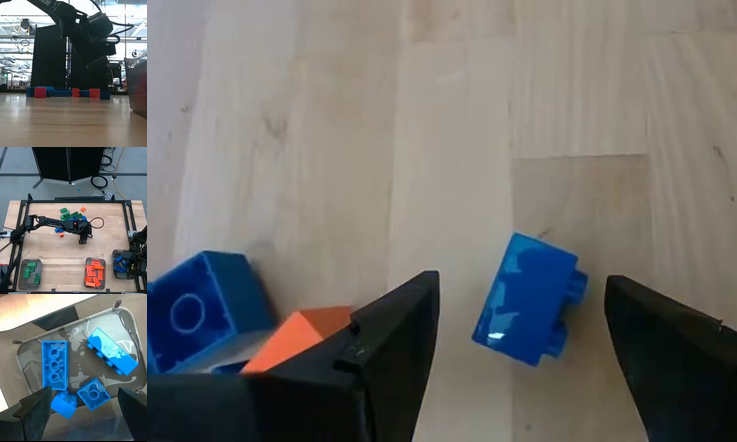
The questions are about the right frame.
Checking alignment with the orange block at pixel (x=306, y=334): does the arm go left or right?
left
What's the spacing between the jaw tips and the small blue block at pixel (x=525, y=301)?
0.5 cm
